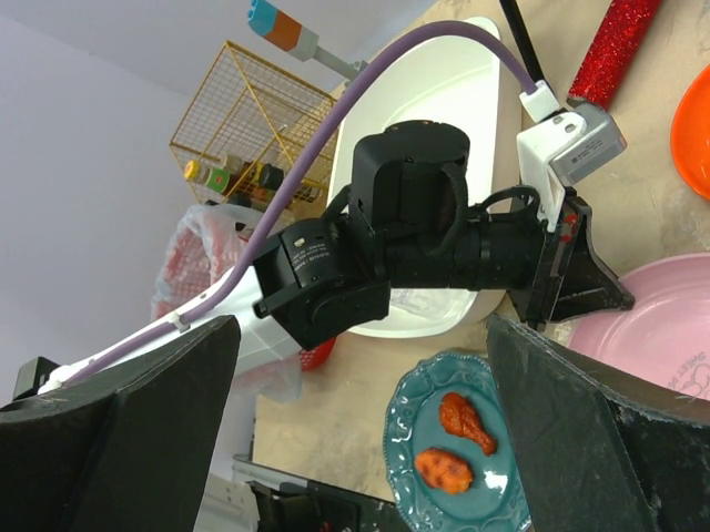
- Determine if the pink plate located at (657, 343) sits right or left of the chicken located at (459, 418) in the picture.
1: left
2: right
- 2
- Tell me: right or left, which direction moves the gripper away from the orange plate located at (691, 122)?
1: left
2: right
- 1
- In the image, going from the chicken to the orange plate located at (691, 122), is the direction up or down?
1: down
2: up
- 2
